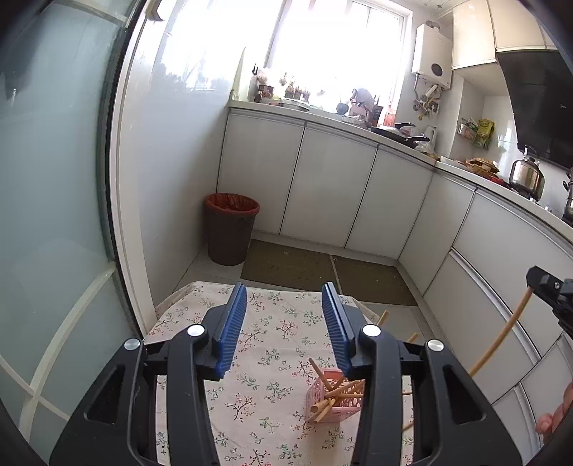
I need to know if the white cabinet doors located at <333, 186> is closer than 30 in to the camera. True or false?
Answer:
False
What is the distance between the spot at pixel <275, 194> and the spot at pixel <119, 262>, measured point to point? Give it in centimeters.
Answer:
96.4 cm
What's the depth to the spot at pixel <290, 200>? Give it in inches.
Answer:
47.0 in
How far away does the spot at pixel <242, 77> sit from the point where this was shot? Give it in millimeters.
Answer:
936 mm
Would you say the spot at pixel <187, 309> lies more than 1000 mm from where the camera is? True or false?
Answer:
False
